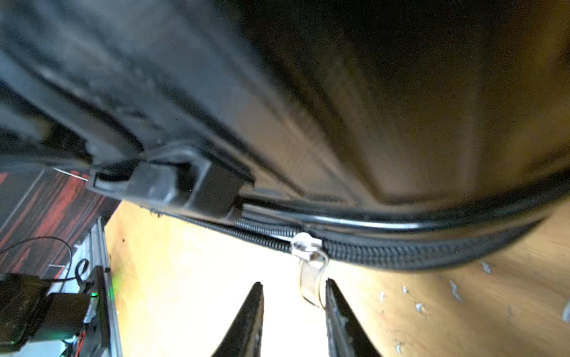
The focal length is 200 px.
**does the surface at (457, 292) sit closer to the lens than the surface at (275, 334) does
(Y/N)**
Y

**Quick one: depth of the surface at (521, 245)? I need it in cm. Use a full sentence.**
In this image, the depth of the surface at (521, 245) is roughly 11.5 cm.

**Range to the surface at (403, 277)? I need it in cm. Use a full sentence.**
The surface at (403, 277) has a depth from the camera of 13.8 cm.

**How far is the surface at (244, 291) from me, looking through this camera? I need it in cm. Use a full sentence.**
The scene depth at the surface at (244, 291) is 20.7 cm.

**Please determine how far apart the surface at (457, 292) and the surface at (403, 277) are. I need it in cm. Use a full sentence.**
The distance separating the surface at (457, 292) and the surface at (403, 277) is roughly 2.8 cm.

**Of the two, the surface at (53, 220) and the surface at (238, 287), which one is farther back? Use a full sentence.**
Looking at the surface at (53, 220) and the surface at (238, 287), the one further back is the surface at (53, 220).

